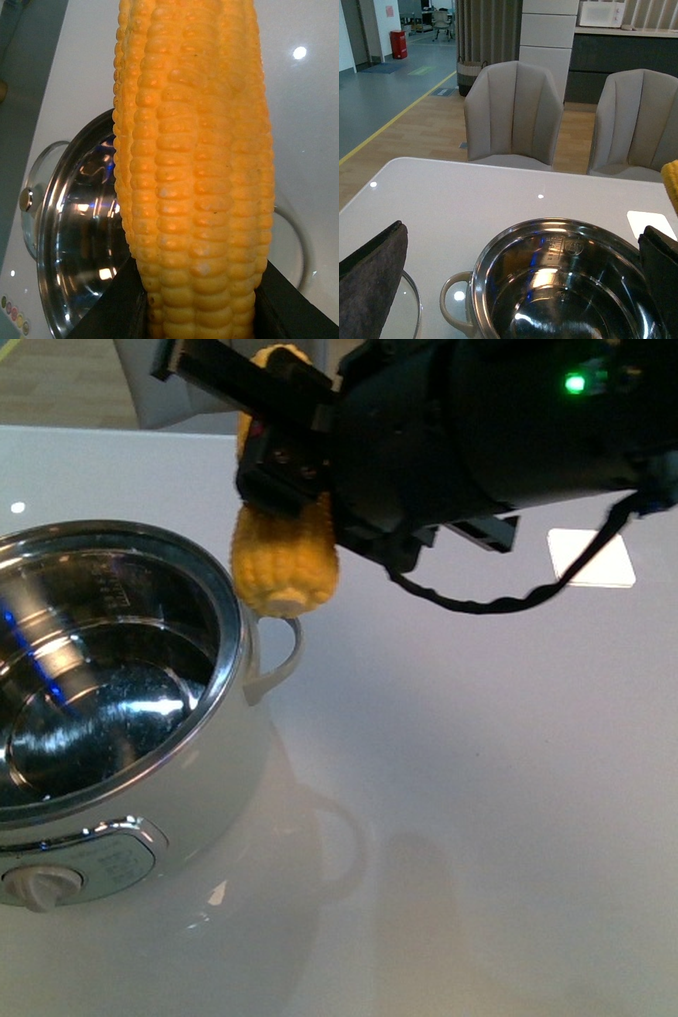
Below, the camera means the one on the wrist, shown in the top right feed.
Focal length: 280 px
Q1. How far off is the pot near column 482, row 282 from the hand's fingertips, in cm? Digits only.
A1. 26.2

